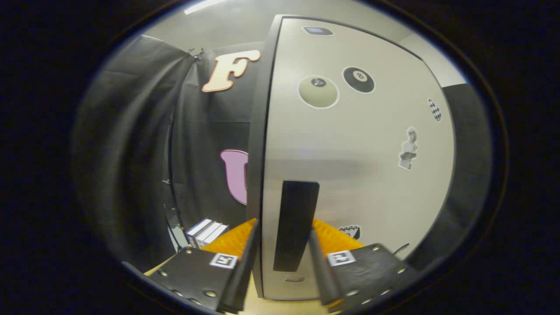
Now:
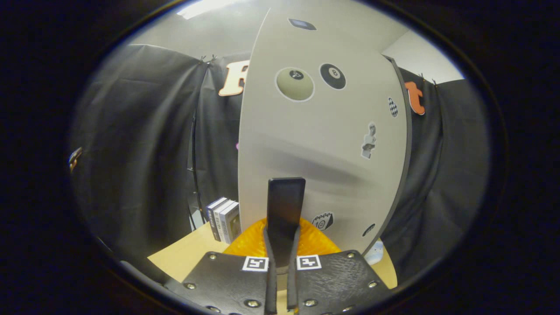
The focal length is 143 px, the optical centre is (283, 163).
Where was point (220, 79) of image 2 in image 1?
[206, 74]
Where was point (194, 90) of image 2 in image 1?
[174, 85]
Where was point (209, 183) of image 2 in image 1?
[190, 199]
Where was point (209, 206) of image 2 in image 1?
[190, 232]
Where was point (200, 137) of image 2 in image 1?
[177, 142]
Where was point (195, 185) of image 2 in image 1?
[173, 201]
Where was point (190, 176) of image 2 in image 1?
[167, 190]
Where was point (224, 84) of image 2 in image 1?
[210, 78]
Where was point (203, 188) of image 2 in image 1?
[182, 205]
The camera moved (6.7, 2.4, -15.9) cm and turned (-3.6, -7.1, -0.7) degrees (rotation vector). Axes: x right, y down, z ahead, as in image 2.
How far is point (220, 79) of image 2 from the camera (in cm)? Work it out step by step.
In image 1: (206, 74)
Lens distortion: too large to triangulate
Depth by eye ~ 71.9 cm
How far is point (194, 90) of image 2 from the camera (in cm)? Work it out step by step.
In image 1: (174, 85)
Lens distortion: too large to triangulate
Depth by eye ~ 71.4 cm
